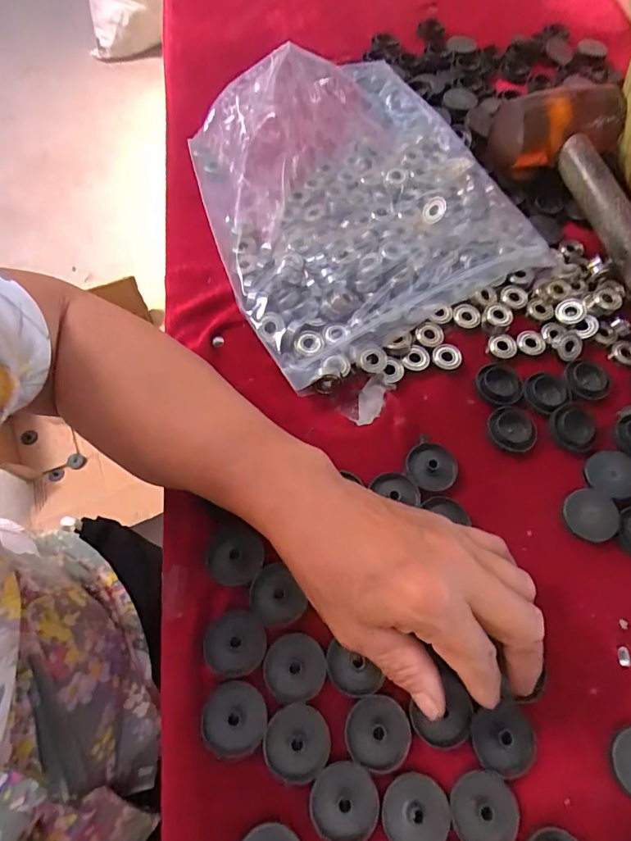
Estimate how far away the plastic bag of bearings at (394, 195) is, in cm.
39.4
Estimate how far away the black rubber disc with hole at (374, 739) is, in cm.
24.9
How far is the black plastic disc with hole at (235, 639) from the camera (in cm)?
26.7
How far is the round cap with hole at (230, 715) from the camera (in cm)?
24.8
